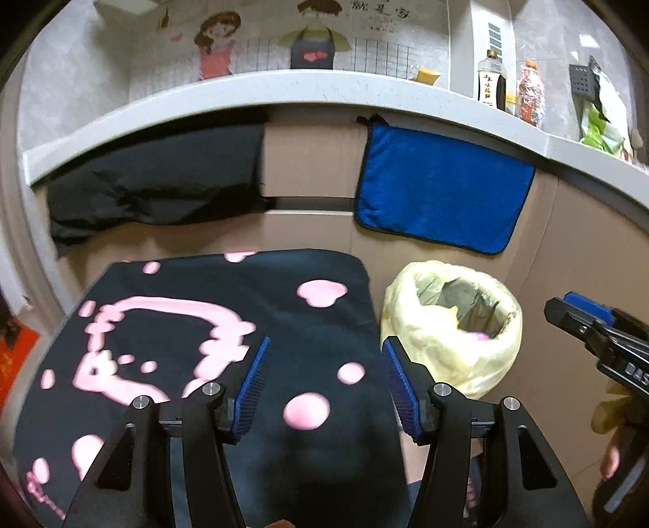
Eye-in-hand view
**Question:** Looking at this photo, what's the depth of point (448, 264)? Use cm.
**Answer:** 46.6 cm

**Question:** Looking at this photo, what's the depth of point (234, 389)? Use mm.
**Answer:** 79 mm

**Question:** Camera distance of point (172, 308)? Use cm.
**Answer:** 34.2 cm

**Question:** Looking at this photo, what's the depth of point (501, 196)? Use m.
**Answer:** 0.390 m

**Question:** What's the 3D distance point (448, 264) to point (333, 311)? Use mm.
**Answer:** 275 mm

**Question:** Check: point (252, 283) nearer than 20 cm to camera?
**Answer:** no

